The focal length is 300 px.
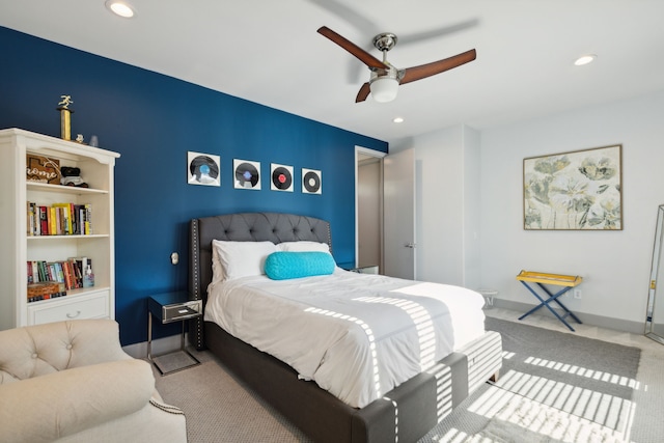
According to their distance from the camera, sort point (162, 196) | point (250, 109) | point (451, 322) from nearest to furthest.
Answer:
point (451, 322) < point (162, 196) < point (250, 109)

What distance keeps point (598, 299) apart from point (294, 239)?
3.73 m

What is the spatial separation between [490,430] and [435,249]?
2.91m

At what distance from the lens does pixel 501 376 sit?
7.92 feet

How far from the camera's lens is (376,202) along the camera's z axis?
5.72 meters

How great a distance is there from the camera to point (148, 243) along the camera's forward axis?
2.80m

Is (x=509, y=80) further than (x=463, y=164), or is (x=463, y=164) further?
(x=463, y=164)

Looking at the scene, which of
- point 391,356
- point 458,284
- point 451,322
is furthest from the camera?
point 458,284

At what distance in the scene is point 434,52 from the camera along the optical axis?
246 centimetres

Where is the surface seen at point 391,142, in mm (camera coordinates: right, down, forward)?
(1022, -1351, 5191)

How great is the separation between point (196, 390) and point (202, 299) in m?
0.88

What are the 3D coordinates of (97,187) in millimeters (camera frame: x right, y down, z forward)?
(-1866, -272, 2406)

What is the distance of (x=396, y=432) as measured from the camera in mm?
1474

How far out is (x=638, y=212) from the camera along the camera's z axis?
3.39m

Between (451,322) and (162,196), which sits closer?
(451,322)

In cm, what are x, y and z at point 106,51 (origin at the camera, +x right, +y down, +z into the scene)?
(-185, -140, 249)

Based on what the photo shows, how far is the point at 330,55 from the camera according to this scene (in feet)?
8.21

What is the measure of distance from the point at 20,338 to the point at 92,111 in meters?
1.98

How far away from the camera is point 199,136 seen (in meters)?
3.14

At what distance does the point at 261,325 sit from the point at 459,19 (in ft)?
8.11

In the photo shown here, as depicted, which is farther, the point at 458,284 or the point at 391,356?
the point at 458,284

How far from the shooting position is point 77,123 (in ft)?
8.09

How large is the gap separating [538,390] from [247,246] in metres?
2.66
